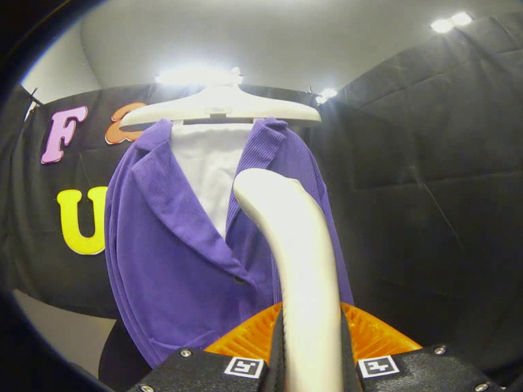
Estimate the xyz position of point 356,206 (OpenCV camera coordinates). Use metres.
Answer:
(0.386, 0.047, 0.859)

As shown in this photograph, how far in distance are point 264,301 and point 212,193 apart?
7.85 inches

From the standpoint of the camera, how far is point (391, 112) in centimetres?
66.5

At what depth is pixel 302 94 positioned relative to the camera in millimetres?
1237

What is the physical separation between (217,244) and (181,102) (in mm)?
301

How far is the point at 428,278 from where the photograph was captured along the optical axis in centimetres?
48.0

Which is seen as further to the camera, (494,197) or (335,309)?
(494,197)

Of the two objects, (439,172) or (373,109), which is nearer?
(439,172)

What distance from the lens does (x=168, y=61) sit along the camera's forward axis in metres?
1.95

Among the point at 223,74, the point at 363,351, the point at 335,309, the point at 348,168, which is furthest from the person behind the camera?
the point at 348,168

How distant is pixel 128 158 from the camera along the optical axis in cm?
32.6

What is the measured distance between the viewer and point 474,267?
33.8 cm

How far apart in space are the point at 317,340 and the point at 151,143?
352 mm

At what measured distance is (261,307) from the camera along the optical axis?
289 mm

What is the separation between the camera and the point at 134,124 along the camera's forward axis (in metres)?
0.35

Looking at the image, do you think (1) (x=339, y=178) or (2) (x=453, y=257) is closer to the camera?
(2) (x=453, y=257)

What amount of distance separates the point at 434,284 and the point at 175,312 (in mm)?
655

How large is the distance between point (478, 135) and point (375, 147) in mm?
423

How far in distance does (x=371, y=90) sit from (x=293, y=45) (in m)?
1.67

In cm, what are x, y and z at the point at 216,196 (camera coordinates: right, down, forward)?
(-7.0, -0.1, 33.8)

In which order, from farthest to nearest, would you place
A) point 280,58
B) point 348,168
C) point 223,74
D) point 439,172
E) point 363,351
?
point 280,58 → point 348,168 → point 439,172 → point 223,74 → point 363,351

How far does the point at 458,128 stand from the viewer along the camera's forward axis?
40.6 centimetres

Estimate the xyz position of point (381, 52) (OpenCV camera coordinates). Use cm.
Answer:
(116.8, -187.5, 171.8)
